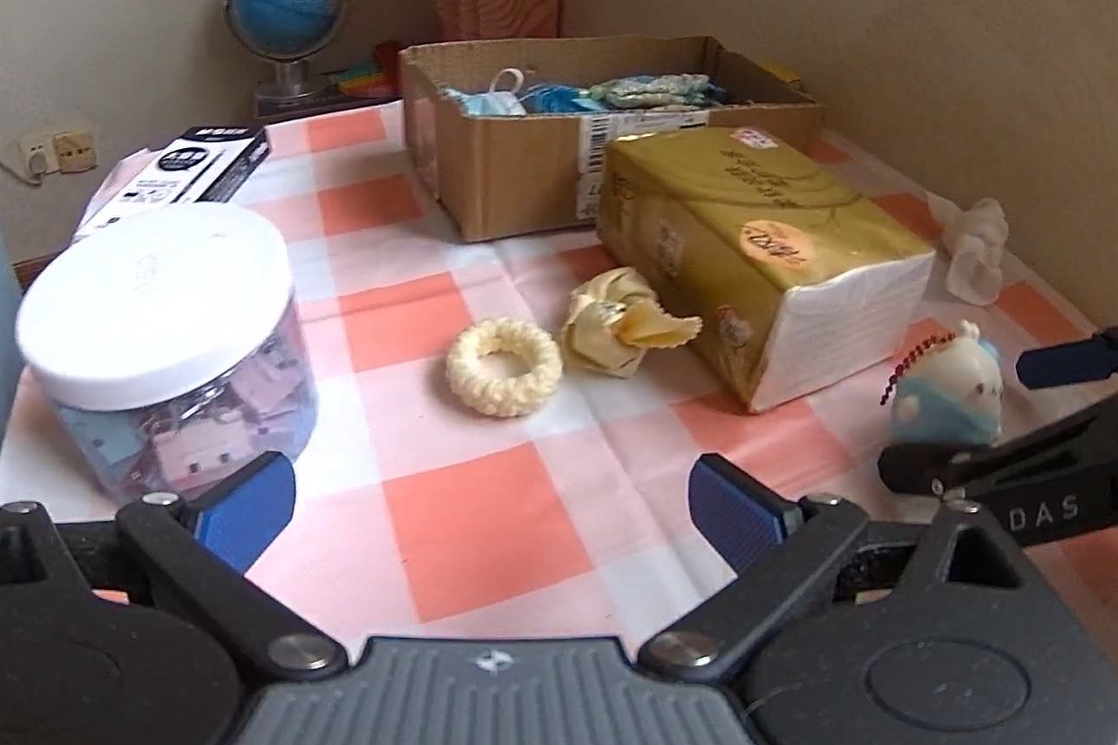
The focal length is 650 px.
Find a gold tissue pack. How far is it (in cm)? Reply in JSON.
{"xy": [802, 281], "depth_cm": 20.4}
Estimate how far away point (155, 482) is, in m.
0.187
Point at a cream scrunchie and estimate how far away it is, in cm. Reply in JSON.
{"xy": [531, 344], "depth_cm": 25.0}
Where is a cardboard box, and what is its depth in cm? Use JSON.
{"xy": [502, 175], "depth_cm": 30.5}
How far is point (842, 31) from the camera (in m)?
0.445
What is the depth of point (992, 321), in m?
0.275
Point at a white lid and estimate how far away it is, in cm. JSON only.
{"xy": [168, 297], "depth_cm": 18.3}
